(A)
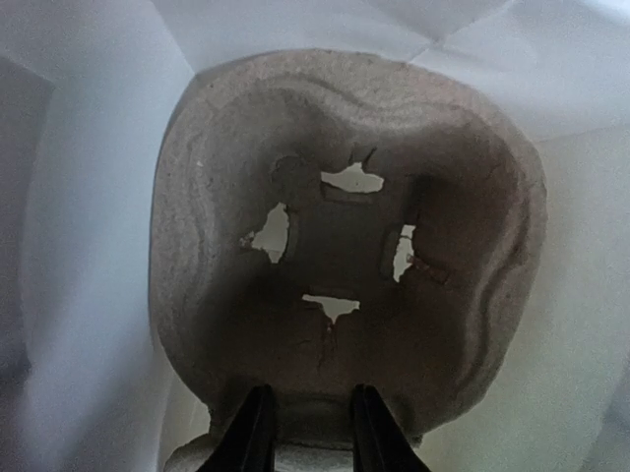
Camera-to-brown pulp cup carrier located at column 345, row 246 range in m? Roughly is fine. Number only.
0.12
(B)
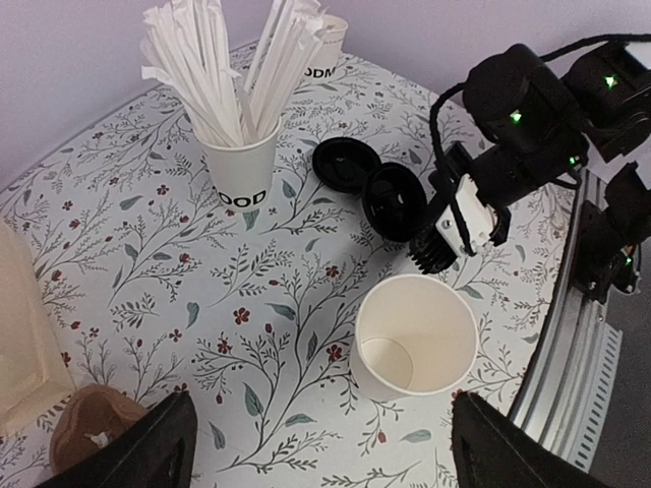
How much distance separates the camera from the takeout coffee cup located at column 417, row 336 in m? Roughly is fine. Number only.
0.29
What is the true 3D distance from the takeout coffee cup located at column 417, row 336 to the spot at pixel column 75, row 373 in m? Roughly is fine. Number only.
0.33
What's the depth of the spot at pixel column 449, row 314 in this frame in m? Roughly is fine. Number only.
0.25
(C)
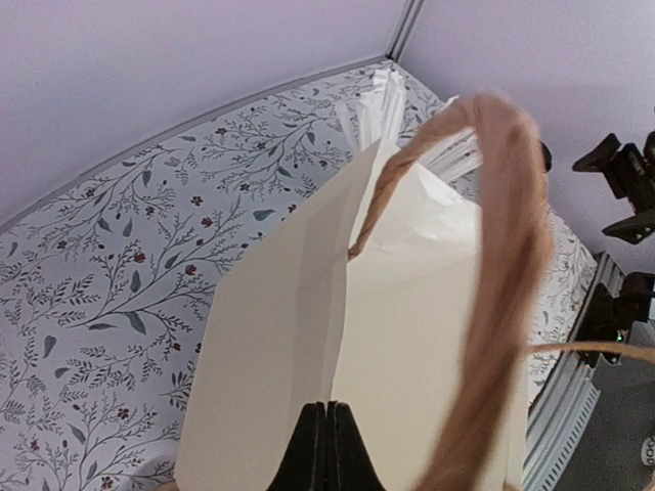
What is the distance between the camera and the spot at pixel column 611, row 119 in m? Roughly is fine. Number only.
0.50
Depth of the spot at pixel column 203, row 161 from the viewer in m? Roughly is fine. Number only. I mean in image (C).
0.51
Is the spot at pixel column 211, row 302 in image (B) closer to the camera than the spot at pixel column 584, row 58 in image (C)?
Yep.
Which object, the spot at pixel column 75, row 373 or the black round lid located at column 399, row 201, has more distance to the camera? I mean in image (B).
black round lid located at column 399, row 201
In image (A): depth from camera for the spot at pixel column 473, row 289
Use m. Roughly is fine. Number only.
0.08
